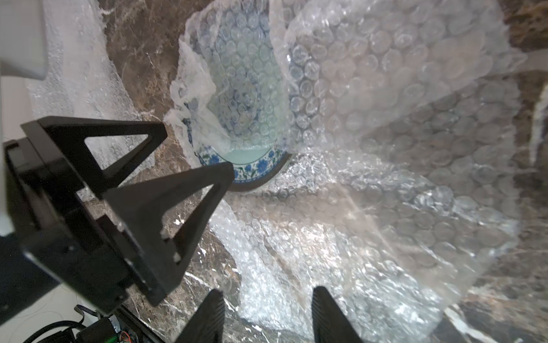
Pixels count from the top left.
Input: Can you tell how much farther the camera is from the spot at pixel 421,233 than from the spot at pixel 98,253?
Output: Around 0.047 meters.
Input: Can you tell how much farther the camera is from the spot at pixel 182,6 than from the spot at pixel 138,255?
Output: Around 0.130 meters.
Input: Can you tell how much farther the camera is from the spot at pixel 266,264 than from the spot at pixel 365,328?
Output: Around 0.045 meters.
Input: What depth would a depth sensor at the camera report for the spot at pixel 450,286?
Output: Around 0.138 meters.
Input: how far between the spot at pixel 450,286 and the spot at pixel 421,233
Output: Around 0.034 meters.
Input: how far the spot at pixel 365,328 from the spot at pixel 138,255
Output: Around 0.173 meters.
